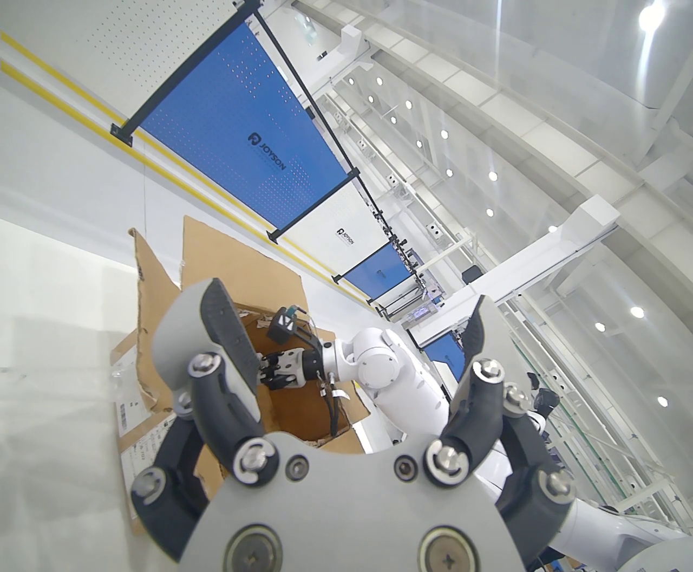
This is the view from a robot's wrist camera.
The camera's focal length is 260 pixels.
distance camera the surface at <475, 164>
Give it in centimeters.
It's roughly 858.8 centimeters from the lens.
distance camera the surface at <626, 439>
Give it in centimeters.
It's roughly 638.0 centimeters from the lens.
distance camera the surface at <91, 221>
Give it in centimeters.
It's roughly 109.6 centimeters from the lens.
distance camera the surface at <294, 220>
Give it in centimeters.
It's roughly 279.9 centimeters from the lens.
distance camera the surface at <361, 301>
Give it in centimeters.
It's roughly 489.3 centimeters from the lens.
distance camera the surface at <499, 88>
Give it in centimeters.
It's roughly 732.5 centimeters from the lens.
